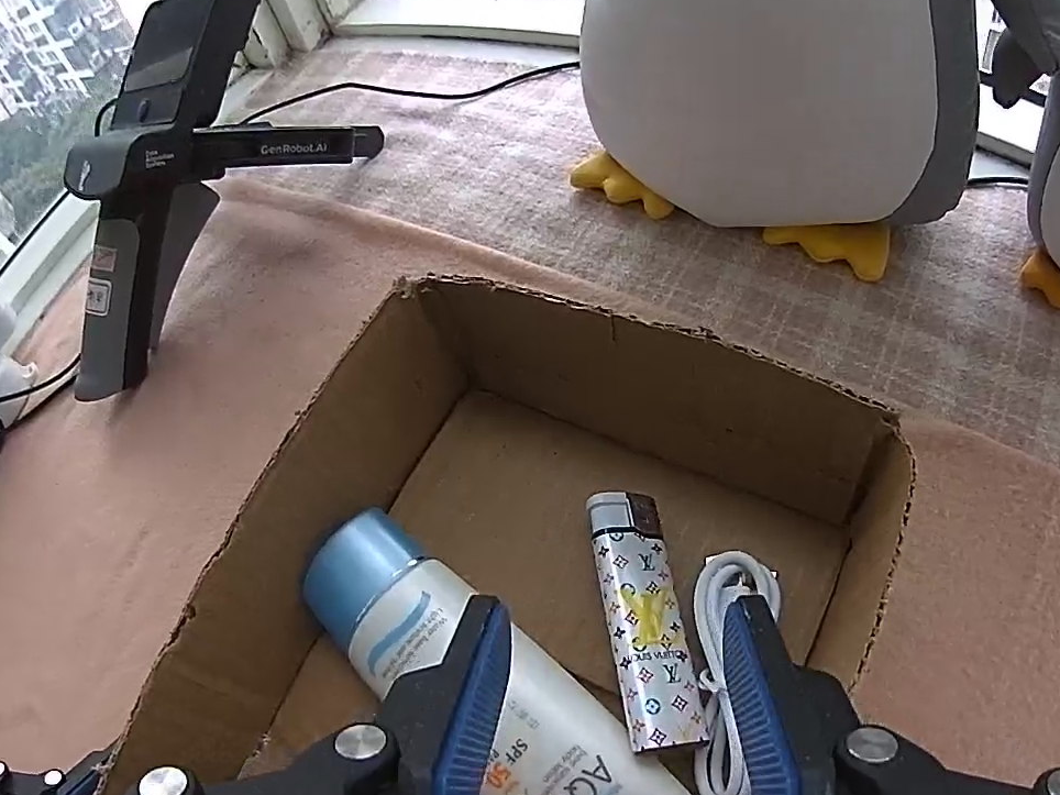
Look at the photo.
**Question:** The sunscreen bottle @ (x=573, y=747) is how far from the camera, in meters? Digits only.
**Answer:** 0.171

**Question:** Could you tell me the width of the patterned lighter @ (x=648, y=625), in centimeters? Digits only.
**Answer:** 2.2

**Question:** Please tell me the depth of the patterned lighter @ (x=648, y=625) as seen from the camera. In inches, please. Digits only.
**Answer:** 7.4

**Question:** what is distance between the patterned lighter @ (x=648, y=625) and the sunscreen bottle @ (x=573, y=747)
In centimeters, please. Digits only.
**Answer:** 4.1

